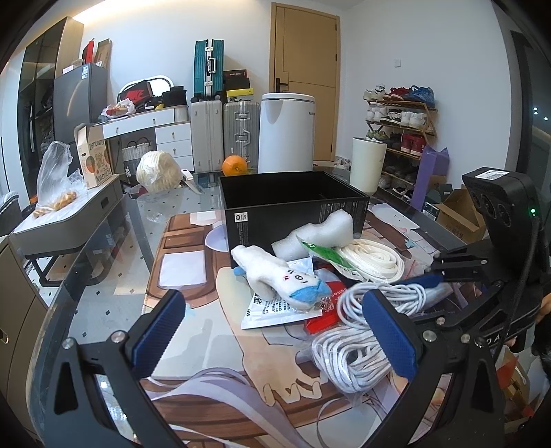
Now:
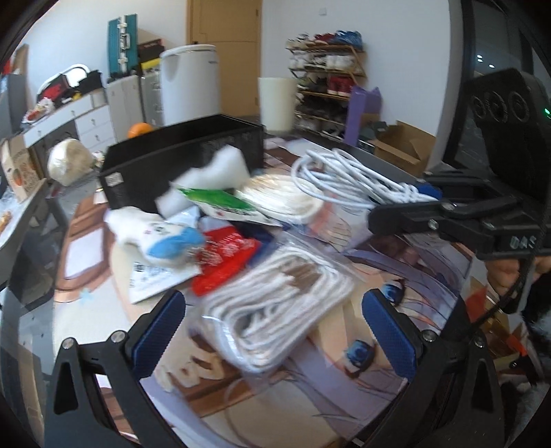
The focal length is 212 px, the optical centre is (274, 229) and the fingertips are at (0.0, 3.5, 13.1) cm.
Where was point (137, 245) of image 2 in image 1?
[271, 285]
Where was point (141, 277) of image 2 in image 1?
[261, 309]
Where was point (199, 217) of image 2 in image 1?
[314, 269]
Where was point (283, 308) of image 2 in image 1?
[379, 349]
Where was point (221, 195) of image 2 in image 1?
[333, 254]
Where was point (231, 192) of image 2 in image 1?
[335, 250]
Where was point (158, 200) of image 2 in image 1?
[275, 245]
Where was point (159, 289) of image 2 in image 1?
[277, 322]
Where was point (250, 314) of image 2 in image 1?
[355, 350]
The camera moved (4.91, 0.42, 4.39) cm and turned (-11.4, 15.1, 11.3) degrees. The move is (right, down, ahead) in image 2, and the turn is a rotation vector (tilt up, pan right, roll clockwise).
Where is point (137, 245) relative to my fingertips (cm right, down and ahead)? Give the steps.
Match in image 1: (271, 285)
Lens distortion: too large to triangulate
Depth by eye ≈ 11.4 cm
Right of the camera ≈ -8.7 cm
Down from the camera ≈ 1.0 cm
Offset = (right, down, depth) − fingertips = (-8.7, 1.0, 11.4) − (0.0, 3.5, 13.1) = (-8.7, -2.5, -1.7) cm
Would closing now pinch that exact spot? no
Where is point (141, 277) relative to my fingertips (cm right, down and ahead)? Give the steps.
Match in image 1: (261, 309)
Lens distortion: too large to triangulate
Depth by eye ≈ 12.7 cm
Right of the camera ≈ -9.6 cm
Down from the camera ≈ 3.5 cm
Offset = (right, down, depth) − fingertips = (-9.6, 3.5, 12.7) − (0.0, 3.5, 13.1) = (-9.6, 0.0, -0.4) cm
Would closing now pinch that exact spot? no
